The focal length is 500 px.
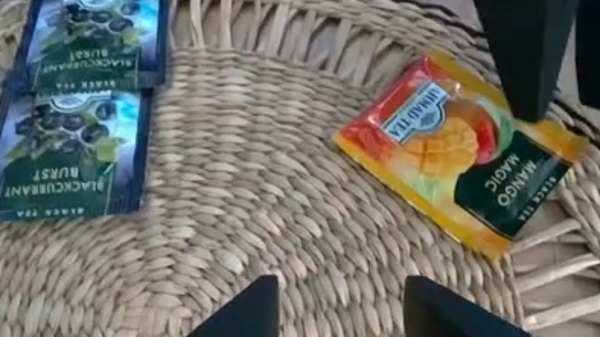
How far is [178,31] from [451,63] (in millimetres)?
124

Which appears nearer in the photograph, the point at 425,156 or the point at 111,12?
the point at 425,156

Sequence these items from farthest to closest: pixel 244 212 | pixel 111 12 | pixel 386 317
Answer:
1. pixel 111 12
2. pixel 244 212
3. pixel 386 317

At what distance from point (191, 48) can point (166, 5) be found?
0.03m

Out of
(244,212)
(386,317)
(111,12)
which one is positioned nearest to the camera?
(386,317)

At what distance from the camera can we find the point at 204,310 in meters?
0.16

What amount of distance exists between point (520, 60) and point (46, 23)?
19.8cm

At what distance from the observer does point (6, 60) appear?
0.23 meters

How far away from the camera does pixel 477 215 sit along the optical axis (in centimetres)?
18.1

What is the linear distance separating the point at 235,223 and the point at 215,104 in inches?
2.20

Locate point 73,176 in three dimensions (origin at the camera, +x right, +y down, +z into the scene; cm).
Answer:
(-8.4, 0.3, 18.5)

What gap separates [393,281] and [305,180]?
0.165ft

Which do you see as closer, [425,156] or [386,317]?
[386,317]

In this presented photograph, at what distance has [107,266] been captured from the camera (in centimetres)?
17.3

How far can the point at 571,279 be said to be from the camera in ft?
0.56

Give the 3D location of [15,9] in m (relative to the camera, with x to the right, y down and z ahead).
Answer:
(-0.136, -0.075, 0.243)

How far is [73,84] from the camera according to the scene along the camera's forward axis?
207 millimetres

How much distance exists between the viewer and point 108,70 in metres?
0.21

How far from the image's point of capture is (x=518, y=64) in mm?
170

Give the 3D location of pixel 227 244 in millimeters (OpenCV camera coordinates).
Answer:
(-26, 27, 177)

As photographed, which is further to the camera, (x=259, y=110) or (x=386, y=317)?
(x=259, y=110)

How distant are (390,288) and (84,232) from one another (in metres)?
0.11

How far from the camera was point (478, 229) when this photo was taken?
0.18 metres
